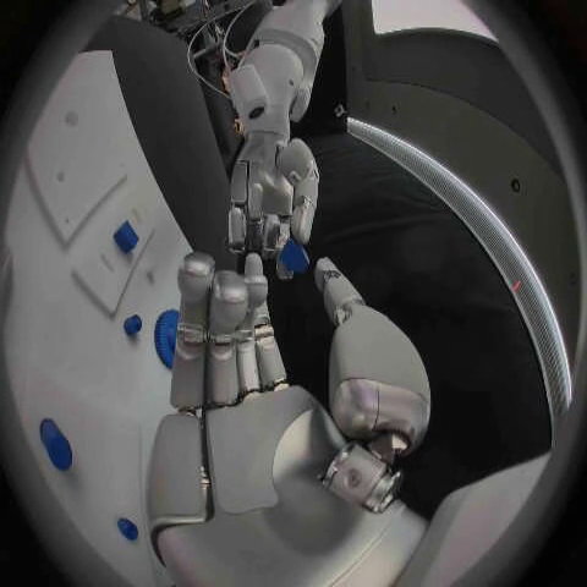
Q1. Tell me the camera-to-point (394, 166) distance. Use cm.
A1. 142.5 centimetres

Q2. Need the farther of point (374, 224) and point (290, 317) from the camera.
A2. point (374, 224)

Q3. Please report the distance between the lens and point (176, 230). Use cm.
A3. 22.6 centimetres

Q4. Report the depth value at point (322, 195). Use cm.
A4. 124.0 centimetres

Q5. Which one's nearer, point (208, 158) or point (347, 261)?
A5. point (208, 158)

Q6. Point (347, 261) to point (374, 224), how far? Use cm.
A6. 35.8 centimetres

